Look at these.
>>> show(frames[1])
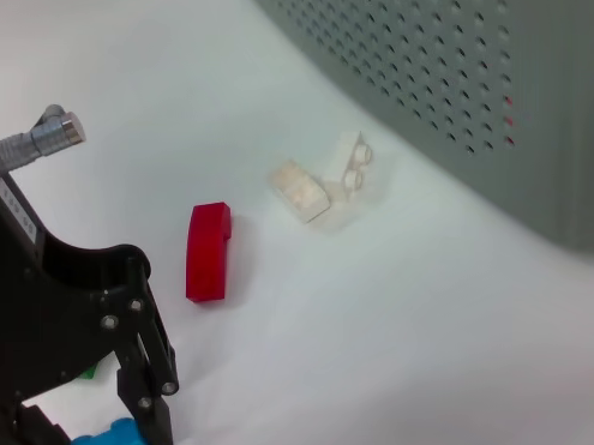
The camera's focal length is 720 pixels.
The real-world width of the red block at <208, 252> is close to 2 cm.
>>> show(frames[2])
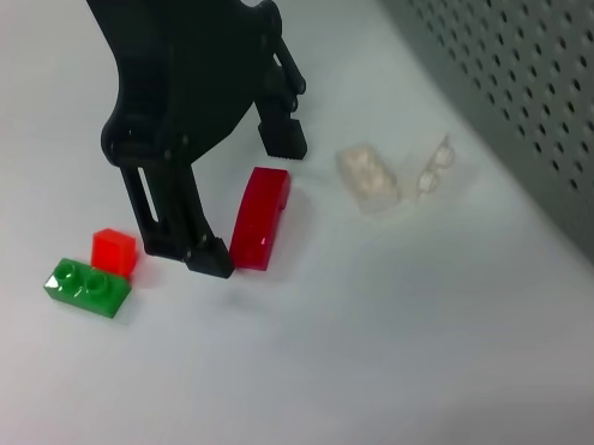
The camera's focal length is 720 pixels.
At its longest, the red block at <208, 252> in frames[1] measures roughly 5 cm.
